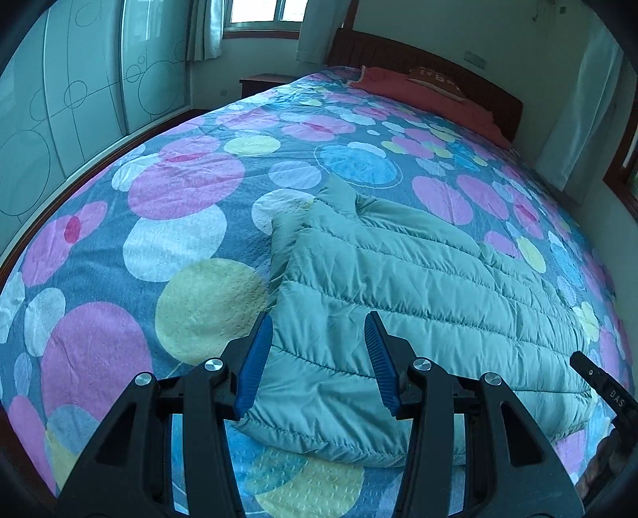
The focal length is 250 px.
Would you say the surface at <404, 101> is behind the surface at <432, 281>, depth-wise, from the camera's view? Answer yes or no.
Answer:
yes
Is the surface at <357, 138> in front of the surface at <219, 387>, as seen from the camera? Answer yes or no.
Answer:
no
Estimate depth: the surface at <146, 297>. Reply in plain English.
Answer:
I'd say 0.186 m.
